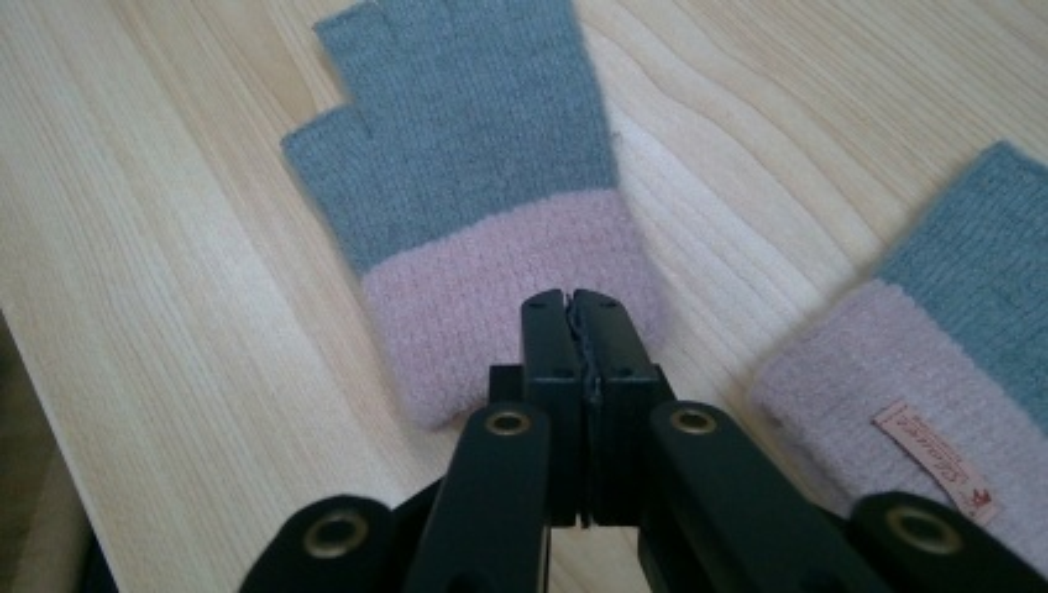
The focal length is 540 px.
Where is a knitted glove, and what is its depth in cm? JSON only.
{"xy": [456, 169], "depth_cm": 17.5}
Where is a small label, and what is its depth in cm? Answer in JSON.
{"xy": [895, 421], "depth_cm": 14.6}
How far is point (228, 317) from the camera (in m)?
0.172
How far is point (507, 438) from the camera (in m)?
0.067
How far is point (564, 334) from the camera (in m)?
0.089
